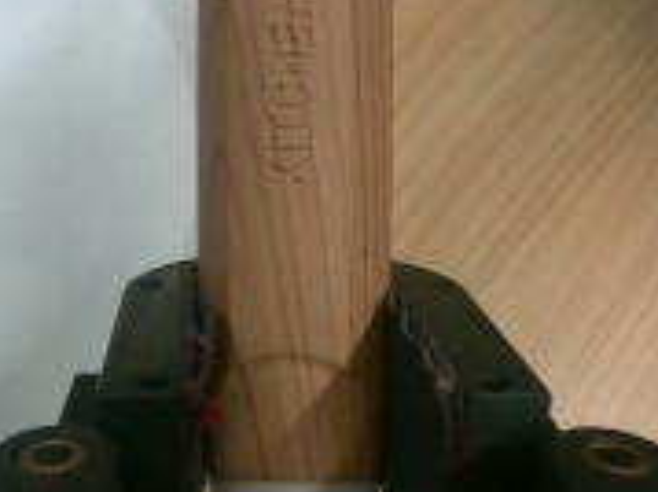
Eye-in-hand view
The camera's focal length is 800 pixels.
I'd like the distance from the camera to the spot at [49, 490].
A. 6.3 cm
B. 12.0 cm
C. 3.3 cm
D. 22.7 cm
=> A
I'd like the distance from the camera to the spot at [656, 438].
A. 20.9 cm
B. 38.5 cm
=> A
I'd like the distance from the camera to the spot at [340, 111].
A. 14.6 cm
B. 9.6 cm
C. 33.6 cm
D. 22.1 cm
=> B
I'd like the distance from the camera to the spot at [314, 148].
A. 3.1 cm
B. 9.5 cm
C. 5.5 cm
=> B
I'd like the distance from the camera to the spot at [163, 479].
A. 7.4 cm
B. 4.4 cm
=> A
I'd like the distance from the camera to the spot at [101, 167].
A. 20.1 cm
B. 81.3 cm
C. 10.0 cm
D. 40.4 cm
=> A
